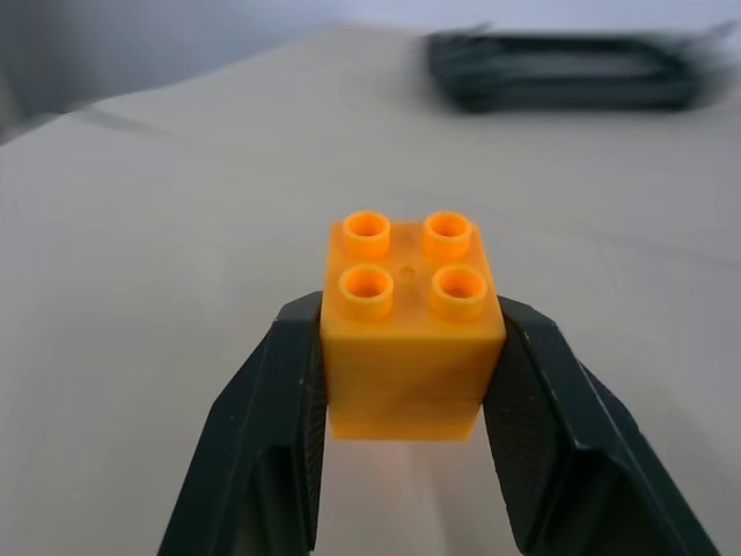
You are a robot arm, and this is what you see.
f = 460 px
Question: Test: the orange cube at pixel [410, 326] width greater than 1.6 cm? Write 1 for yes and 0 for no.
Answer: 1

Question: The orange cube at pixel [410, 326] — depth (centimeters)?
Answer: I'd estimate 7.7 cm.

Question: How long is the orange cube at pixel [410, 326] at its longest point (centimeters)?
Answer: Roughly 4.7 cm.

